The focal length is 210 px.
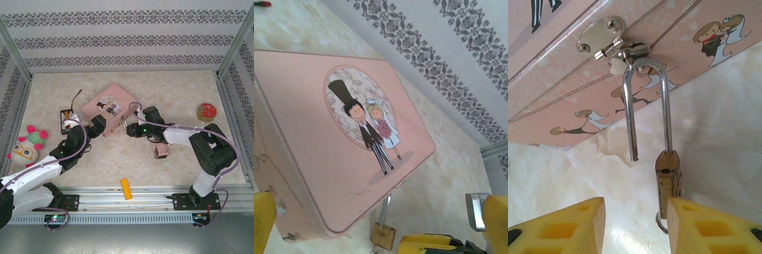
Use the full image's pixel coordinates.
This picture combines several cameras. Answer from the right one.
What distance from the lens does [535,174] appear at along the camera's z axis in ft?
0.700

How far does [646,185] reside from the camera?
5.65 inches

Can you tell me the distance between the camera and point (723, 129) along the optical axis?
124 mm

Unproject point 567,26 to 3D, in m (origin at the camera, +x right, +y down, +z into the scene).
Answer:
(-0.028, -0.041, 0.084)

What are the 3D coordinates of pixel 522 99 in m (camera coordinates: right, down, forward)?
(-0.059, -0.014, 0.108)

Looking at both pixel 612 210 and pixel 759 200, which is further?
pixel 612 210

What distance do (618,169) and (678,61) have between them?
8.9 cm

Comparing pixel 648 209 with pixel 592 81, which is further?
pixel 648 209

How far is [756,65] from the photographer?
4.77 inches

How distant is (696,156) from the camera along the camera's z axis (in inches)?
5.10

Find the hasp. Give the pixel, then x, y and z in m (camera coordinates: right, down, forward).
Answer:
[604,35], at (-0.013, -0.038, 0.085)

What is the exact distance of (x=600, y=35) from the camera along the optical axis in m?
0.085

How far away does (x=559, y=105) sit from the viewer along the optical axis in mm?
126

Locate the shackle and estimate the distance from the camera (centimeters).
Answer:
(665, 100), 10.5 centimeters

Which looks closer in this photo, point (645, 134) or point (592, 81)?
point (592, 81)

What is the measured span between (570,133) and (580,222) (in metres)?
0.103

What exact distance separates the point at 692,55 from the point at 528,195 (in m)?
0.204

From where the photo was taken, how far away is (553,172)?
0.652 feet

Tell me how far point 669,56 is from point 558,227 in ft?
0.310
